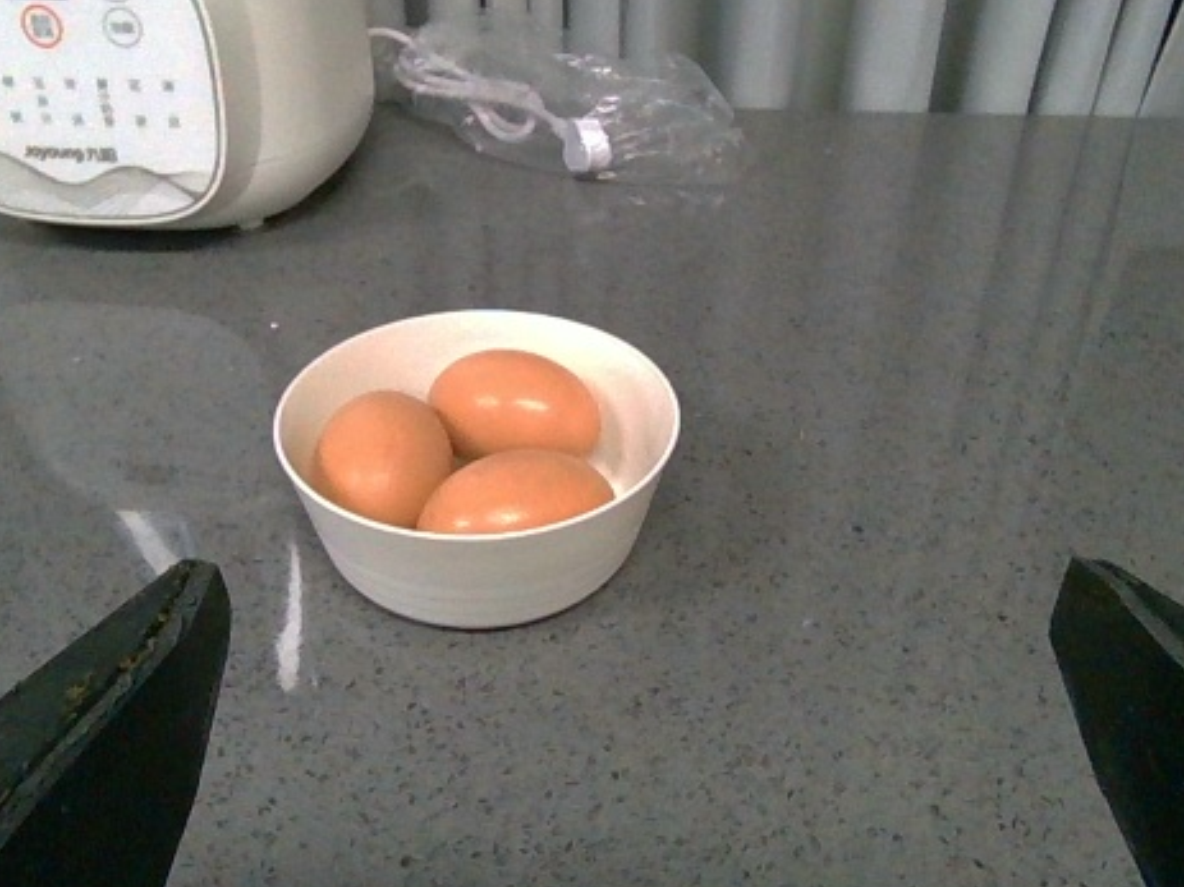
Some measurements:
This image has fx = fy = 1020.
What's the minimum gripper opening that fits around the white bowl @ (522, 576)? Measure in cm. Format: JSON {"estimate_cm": 10.9}
